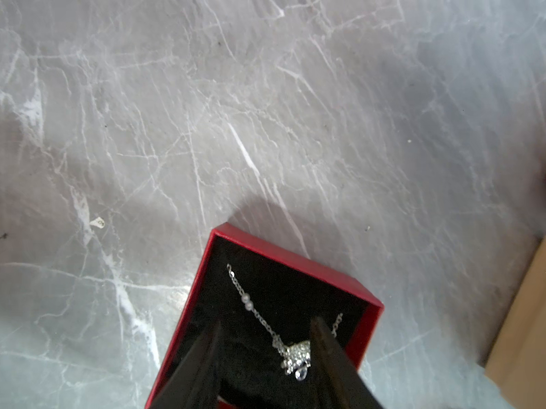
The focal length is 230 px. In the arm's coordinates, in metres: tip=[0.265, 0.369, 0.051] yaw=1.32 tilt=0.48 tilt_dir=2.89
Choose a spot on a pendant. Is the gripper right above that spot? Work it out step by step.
Pendant: pixel (297, 354)
Going straight down, the gripper lands at: (267, 295)
Gap right in the picture ≈ 0.016 m
Gap up in the picture ≈ -0.026 m
Picture right, in the arm's axes = (cos(yaw), sin(yaw)) = (cos(1.32), sin(1.32)) = (0.248, 0.969)
Picture up, in the arm's axes = (-sin(yaw), cos(yaw)) = (-0.969, 0.248)
Move = gap right × picture right + gap up × picture up = 0.016 × (0.248, 0.969) + (-0.026) × (-0.969, 0.248) = (0.029, 0.009) m
New position = tip + move = (0.265, 0.369) + (0.029, 0.009) = (0.294, 0.378) m
Length of the move = √(0.029² + 0.009²) = 0.030 m
Lined up (within 0.02 m)? 0.030 ≥ 0.02, so no
